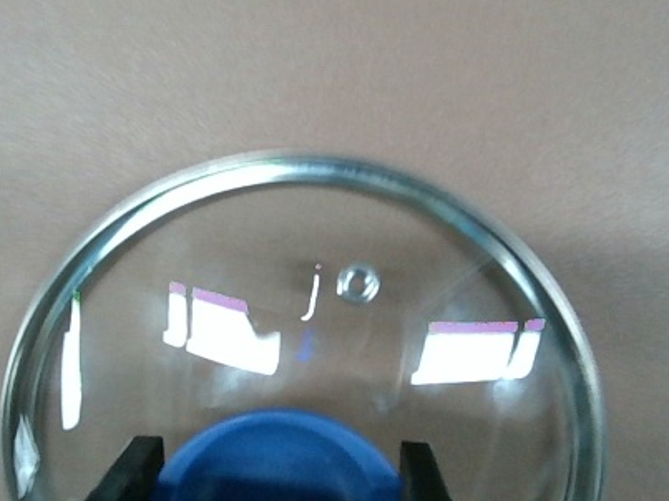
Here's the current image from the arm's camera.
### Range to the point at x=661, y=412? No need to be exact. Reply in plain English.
Close to 198 millimeters.

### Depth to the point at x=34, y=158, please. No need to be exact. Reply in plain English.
The point at x=34, y=158 sits about 190 millimeters away.

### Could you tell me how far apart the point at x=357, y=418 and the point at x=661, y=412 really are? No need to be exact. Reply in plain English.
Roughly 93 millimeters in a straight line.

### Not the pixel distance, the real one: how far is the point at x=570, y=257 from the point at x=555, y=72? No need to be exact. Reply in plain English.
Straight line: 55 millimeters.

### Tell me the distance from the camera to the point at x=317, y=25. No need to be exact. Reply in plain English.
The point at x=317, y=25 sits about 189 millimeters away.

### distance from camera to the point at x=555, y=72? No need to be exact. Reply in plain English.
Maybe 191 millimeters.

